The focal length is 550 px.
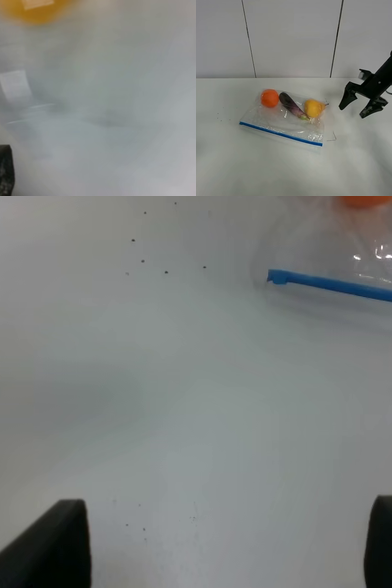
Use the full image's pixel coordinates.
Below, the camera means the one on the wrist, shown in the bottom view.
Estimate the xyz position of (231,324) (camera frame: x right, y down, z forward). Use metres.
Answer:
(0.029, -0.054, 0.447)

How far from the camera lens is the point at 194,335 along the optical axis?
443 millimetres

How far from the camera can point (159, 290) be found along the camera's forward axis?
458 mm

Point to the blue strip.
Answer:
(380,294)

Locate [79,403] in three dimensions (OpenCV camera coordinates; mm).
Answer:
(-88, 9, 420)

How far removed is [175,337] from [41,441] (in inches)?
5.11

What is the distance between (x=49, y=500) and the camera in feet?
1.281

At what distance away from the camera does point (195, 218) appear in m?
0.486

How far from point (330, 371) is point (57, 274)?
23.6 centimetres

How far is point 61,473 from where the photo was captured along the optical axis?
15.73 inches

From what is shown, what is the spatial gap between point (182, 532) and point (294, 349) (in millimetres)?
167

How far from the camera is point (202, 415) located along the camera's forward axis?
41.6 cm

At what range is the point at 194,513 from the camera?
0.389 metres

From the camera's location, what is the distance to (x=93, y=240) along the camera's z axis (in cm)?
47.6

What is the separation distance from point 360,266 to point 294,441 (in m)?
0.169
